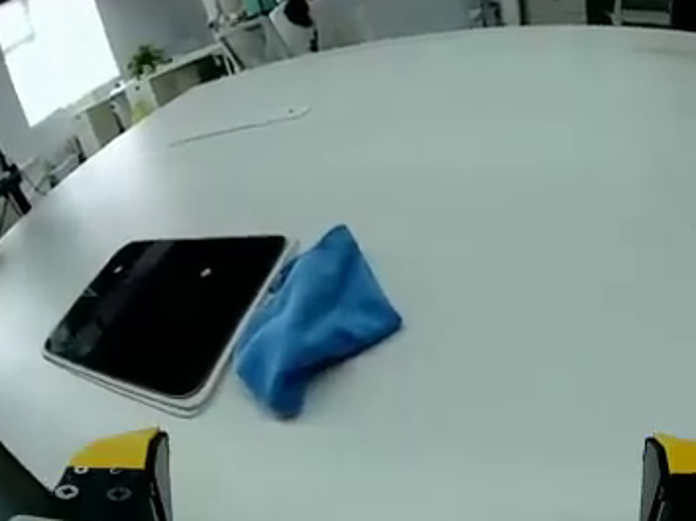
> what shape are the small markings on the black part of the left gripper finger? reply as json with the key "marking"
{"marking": "rings"}
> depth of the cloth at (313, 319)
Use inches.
9.1 inches
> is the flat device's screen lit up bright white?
no, the screen is black.
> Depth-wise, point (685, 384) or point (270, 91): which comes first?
point (685, 384)
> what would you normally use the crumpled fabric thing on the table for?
it's normally used for wiping or cleaning surfaces.
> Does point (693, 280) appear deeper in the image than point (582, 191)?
nope
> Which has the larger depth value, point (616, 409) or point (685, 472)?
point (616, 409)
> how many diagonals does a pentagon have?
five diagonals
